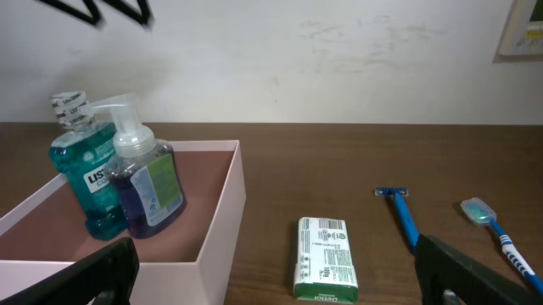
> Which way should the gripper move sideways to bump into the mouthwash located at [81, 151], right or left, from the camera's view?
left
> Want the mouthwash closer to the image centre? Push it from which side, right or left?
left
